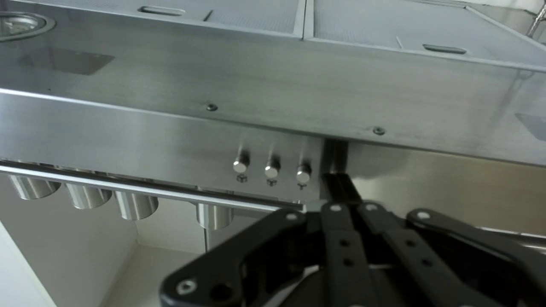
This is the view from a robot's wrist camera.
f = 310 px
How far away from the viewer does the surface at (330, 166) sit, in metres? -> 0.168 m
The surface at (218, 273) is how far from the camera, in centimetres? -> 8.9 cm
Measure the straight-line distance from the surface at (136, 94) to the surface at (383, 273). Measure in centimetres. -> 15.1 cm
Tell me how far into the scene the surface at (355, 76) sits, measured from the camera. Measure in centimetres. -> 22.1 cm
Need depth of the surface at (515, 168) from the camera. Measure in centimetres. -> 15.9 cm
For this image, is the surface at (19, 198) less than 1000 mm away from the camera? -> yes
